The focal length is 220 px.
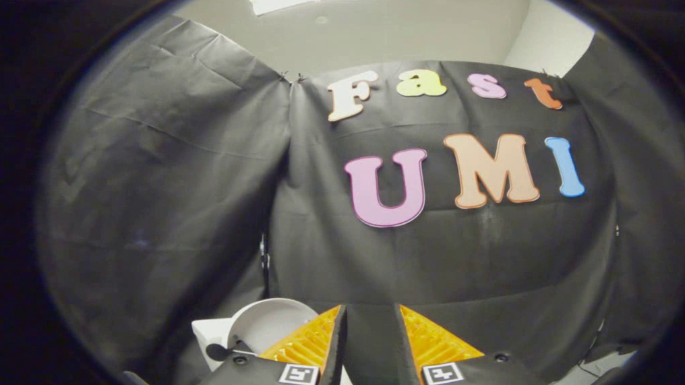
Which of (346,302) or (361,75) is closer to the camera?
(346,302)

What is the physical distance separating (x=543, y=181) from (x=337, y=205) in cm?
81.4

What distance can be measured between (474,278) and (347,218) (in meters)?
0.52

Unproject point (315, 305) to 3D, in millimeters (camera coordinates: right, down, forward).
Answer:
(-116, 479, 731)

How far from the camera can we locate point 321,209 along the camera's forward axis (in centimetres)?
86.3

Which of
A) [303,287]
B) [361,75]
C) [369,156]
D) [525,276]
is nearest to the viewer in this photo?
[525,276]

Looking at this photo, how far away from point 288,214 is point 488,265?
0.79 meters

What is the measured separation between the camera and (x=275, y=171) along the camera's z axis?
93.8cm

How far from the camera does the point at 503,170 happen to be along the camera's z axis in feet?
2.09

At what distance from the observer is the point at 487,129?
2.326 ft

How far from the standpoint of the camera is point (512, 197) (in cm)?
59.9

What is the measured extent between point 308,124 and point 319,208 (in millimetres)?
495

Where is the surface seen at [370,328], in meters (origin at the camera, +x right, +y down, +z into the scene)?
(0.082, 0.546, 0.634)

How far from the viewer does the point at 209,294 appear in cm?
57.3

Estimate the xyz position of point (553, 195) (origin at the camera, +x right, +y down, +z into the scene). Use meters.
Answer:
(0.767, -0.027, 0.537)

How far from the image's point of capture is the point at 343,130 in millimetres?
956

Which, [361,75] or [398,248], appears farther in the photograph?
[361,75]

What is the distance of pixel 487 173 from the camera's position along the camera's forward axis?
656 millimetres

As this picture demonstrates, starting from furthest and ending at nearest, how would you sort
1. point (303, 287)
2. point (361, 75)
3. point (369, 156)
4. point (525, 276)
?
point (361, 75) → point (369, 156) → point (303, 287) → point (525, 276)

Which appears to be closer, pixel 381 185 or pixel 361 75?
pixel 381 185

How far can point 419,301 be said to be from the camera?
617 millimetres

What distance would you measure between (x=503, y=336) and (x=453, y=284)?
1.068 ft

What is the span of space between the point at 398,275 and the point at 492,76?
1.19 meters
